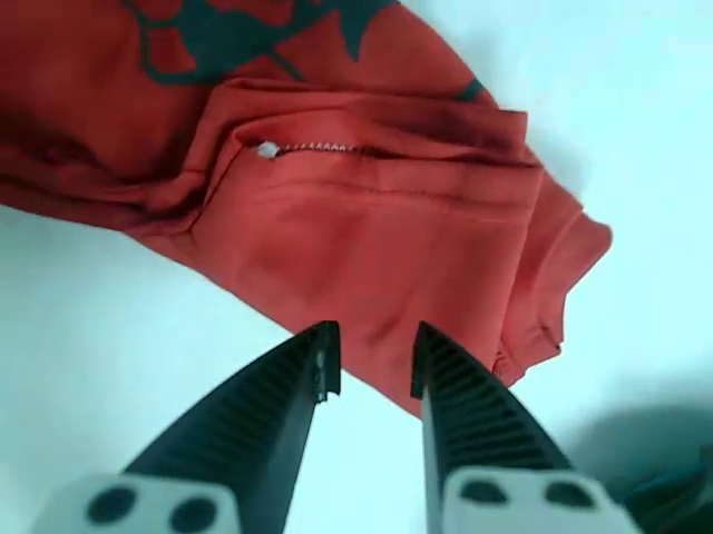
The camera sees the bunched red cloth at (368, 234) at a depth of 18 centimeters.
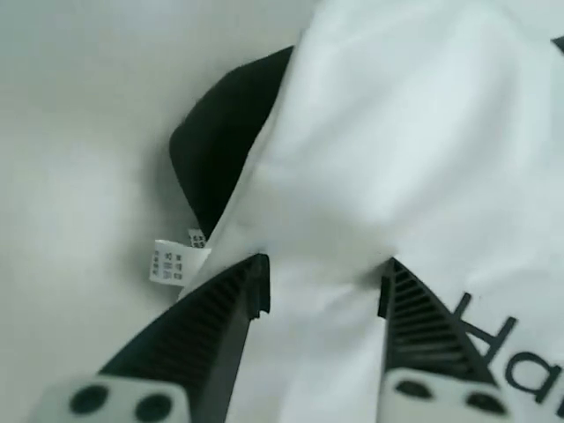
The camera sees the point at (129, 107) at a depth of 17 centimeters.
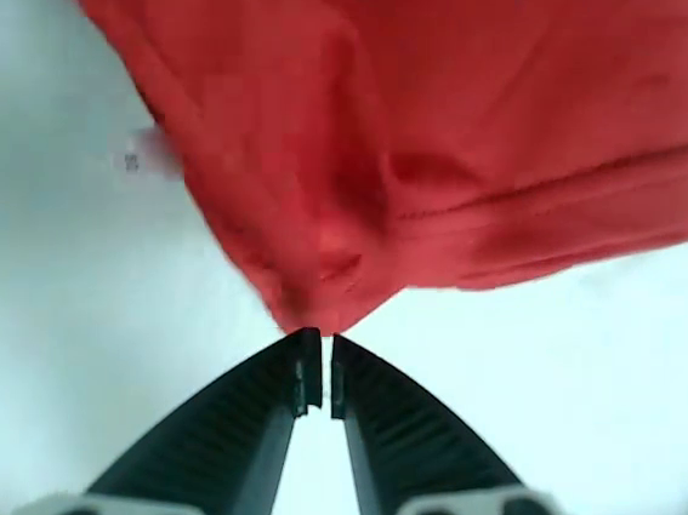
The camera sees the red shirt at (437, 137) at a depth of 14 centimeters.
